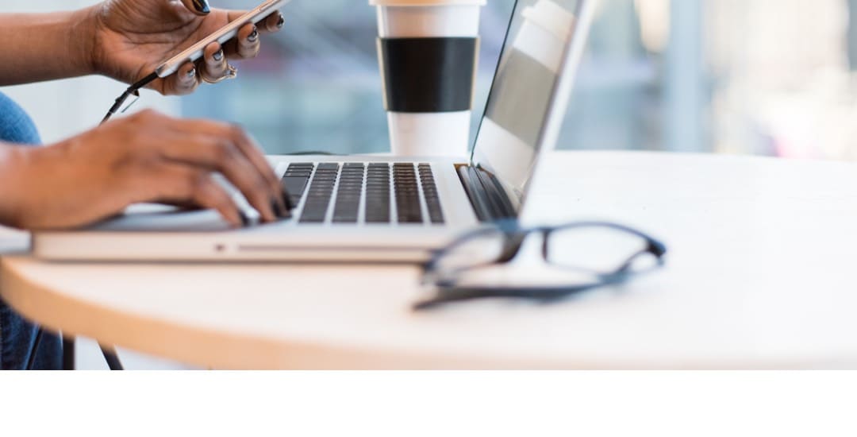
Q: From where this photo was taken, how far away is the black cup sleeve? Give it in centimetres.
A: 121.6
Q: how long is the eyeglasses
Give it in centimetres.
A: 13.4
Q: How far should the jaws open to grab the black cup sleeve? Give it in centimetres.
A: 8.8
